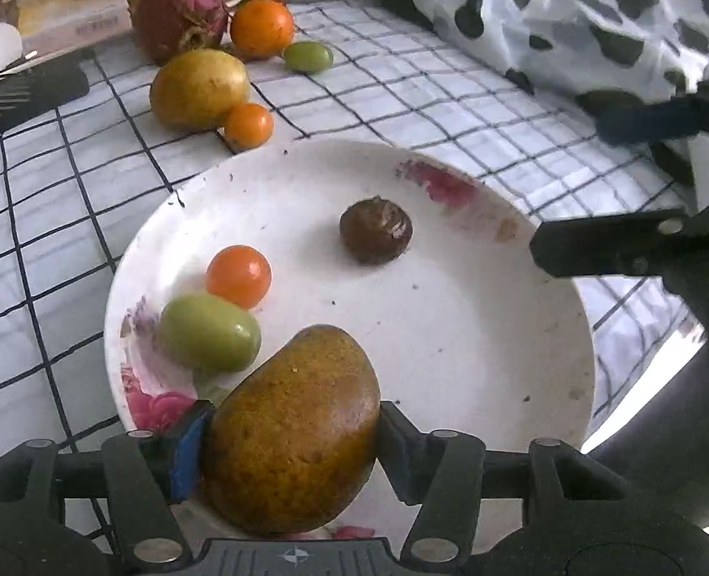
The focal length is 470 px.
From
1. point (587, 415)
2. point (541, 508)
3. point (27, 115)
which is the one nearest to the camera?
point (541, 508)

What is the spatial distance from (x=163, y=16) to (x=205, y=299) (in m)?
0.256

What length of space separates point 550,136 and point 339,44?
0.200 metres

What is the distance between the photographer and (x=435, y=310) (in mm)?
217

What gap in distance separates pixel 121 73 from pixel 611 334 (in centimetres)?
39.6

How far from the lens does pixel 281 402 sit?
0.410 ft

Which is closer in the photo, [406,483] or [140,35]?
[406,483]

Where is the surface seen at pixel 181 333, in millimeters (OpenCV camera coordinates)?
(-62, 16, 160)

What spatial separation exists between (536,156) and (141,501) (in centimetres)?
33.5

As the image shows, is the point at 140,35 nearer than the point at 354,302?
No

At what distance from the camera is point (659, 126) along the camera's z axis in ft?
0.581

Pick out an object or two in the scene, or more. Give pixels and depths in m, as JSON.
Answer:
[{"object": "small green oval fruit", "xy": [210, 331], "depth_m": 0.162}, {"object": "brown-yellow oval mango", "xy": [291, 432], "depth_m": 0.119}, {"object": "dark red dragon fruit", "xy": [181, 19], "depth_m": 0.292}, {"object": "small orange round fruit", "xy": [239, 276], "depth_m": 0.185}, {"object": "large yellow round fruit", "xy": [199, 88], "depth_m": 0.249}, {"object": "white floral-rimmed plate", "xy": [538, 363], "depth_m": 0.199}]

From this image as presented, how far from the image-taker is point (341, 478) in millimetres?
119

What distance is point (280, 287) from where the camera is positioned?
21.0cm

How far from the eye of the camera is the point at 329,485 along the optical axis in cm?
11.7

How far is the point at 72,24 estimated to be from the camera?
1.051 feet

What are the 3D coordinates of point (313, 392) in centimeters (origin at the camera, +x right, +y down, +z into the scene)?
(-1.1, 2.9, 12.9)

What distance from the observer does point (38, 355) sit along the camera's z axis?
0.174m
